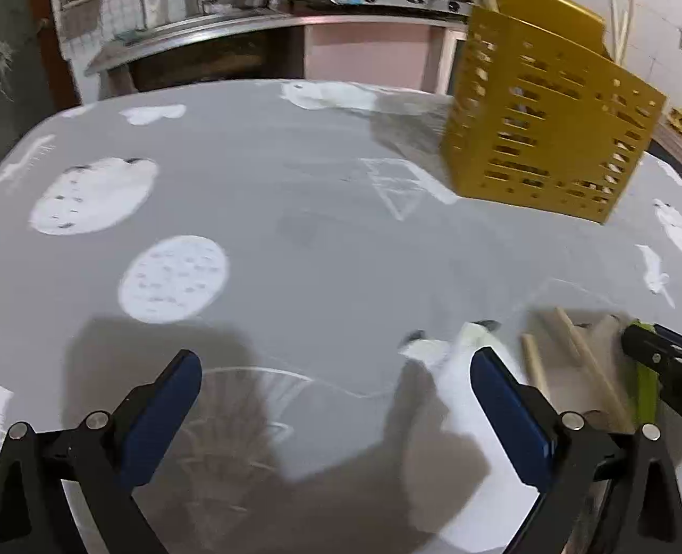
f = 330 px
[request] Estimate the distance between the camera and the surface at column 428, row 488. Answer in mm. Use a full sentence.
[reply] From the lens, the surface at column 428, row 488 is about 106 millimetres away.
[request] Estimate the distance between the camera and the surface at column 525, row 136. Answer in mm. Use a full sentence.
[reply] From the lens, the surface at column 525, row 136 is about 174 millimetres away.
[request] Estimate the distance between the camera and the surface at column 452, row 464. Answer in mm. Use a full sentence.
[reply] From the lens, the surface at column 452, row 464 is about 112 millimetres away.
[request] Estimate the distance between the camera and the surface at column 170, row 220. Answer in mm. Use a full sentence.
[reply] From the lens, the surface at column 170, row 220 is about 181 millimetres away.
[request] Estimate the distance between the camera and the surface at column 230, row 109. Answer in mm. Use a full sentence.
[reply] From the lens, the surface at column 230, row 109 is about 271 millimetres away.
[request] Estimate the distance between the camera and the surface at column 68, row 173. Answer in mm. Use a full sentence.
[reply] From the lens, the surface at column 68, row 173 is about 204 millimetres away.
